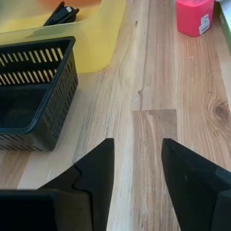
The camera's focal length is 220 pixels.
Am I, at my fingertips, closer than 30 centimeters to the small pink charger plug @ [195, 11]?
Yes.
